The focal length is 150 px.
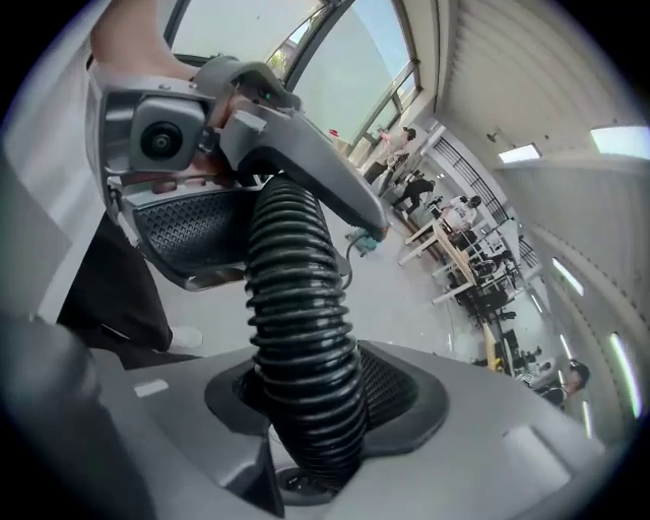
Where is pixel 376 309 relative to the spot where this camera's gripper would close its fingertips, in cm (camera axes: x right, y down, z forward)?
(54.1, 42.2, 139.5)

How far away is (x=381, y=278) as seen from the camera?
5.965 ft

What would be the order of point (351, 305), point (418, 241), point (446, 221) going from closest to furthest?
1. point (351, 305)
2. point (446, 221)
3. point (418, 241)

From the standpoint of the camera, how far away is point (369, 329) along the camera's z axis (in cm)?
132.8

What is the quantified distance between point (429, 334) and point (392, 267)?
106.0 centimetres

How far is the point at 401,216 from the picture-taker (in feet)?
12.045

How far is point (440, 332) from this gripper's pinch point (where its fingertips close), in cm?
271.0

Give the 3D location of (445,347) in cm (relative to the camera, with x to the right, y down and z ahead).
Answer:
(180.9, 126.7, 177.6)

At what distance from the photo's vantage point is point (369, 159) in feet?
9.488

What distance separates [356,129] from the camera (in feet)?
6.294

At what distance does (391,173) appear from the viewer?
7.354 feet

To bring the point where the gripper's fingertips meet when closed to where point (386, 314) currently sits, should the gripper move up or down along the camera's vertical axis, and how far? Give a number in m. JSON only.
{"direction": "down", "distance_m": 0.495}

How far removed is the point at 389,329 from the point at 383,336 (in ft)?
0.420

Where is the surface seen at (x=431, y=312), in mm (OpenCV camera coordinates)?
(1641, 756, 2031)

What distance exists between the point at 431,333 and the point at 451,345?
27.57 inches

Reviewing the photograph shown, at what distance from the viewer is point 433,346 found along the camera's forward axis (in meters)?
1.644

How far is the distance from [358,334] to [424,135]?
3459mm

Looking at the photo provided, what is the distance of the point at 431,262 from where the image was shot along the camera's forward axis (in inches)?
125.93

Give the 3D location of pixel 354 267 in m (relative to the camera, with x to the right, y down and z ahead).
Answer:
(0.340, 0.051, 1.682)

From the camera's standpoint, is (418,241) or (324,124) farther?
(418,241)

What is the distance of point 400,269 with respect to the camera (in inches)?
86.58

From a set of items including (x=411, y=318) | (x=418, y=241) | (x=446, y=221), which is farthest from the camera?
(x=418, y=241)

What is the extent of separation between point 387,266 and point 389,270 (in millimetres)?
65

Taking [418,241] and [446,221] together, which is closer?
[446,221]

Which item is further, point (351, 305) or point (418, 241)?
point (418, 241)

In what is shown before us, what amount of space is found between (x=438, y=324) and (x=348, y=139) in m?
3.200
